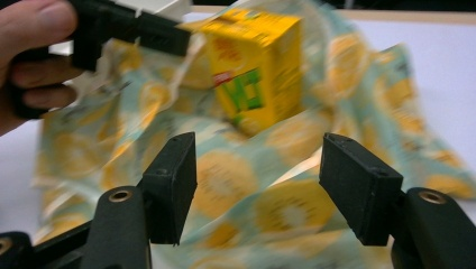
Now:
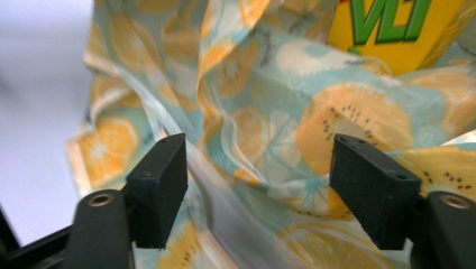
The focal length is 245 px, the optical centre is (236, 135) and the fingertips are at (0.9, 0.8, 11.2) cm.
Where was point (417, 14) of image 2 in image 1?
[258, 90]
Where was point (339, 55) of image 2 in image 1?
[214, 126]
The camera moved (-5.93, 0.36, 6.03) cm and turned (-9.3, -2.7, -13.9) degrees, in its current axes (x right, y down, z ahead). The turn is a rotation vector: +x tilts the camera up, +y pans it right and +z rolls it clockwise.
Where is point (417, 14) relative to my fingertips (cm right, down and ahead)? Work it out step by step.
Same point in image 1: (258, 90)
Lens distortion: small
With the camera's turn undone = (258, 90) rotated by (9.3, 2.7, 13.9) degrees = (286, 56)
Parallax in x = 286 - 417 = -131 px
Pixels from centre = 286 - 236 = 50 px
Depth = (focal length × move right - pixels from centre × move ahead) / parallax = (245 × (-5.93) - 50 × 6.03) / (-131) = (-1452.85 - 301.5) / (-131) = -1754.35 / (-131) = 13.4 cm
Right of the camera = (x - centre x) × depth / focal length = (417 - 236) × 13.4 / 245 = 9.9 cm
Down from the camera = (y - centre y) × depth / focal length = (14 - 135) × 13.4 / 245 = -6.6 cm
Offset = (right, down, depth) - fingertips = (9.9, -6.6, 13.4) - (0.9, 0.8, 11.2) = (9.0, -7.4, 2.2) cm
Between the fingers? no
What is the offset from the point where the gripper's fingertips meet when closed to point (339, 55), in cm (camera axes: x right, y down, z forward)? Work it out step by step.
Same point in image 1: (214, 126)
Lens distortion: small
With the camera's turn undone = (214, 126) rotated by (9.3, 2.7, 13.9) degrees = (233, 82)
Parallax in x = 233 - 339 = -106 px
Pixels from centre = 233 - 236 = -3 px
Depth = (focal length × move right - pixels from centre × move ahead) / parallax = (245 × (-5.93) - (-3) × 6.03) / (-106) = (-1452.85 - (-18.09)) / (-106) = -1434.76 / (-106) = 13.5 cm
Right of the camera = (x - centre x) × depth / focal length = (339 - 236) × 13.5 / 245 = 5.7 cm
Down from the camera = (y - centre y) × depth / focal length = (55 - 135) × 13.5 / 245 = -4.4 cm
Offset = (right, down, depth) - fingertips = (5.7, -4.4, 13.5) - (0.9, 0.8, 11.2) = (4.8, -5.2, 2.3) cm
Between the fingers? no
